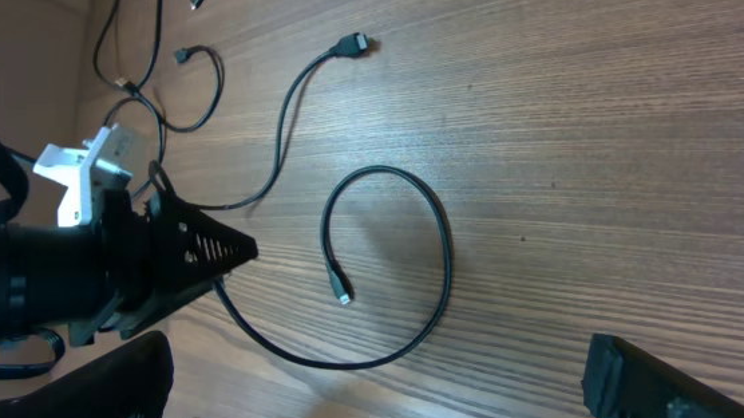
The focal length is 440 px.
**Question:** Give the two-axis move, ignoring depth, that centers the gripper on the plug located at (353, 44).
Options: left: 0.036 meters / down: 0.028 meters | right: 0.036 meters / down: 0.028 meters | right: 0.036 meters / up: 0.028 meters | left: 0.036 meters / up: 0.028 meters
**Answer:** left: 0.036 meters / up: 0.028 meters

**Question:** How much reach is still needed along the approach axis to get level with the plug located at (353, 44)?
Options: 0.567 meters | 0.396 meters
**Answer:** 0.396 meters

